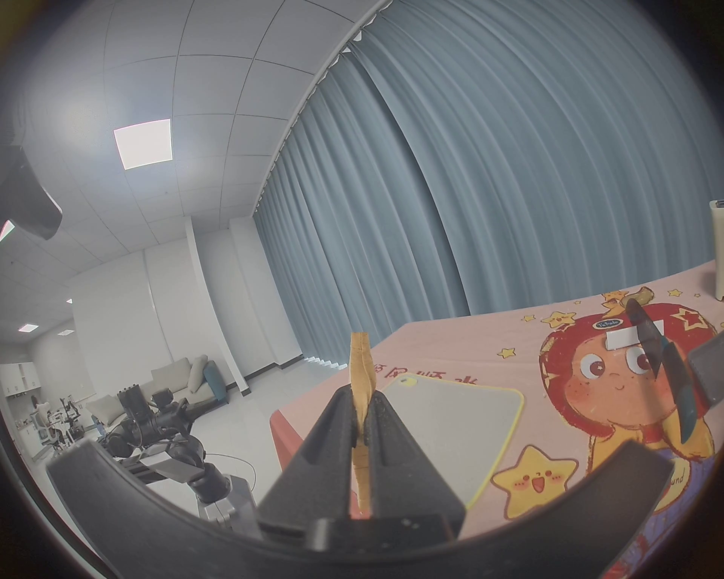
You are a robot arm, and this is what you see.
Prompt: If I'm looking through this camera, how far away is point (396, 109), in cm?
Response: 93

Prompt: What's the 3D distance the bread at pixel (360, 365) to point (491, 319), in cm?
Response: 53

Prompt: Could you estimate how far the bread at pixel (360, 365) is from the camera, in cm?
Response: 10

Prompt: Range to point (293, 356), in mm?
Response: 3334

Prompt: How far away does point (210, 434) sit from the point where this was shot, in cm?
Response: 152

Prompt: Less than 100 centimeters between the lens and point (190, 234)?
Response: No

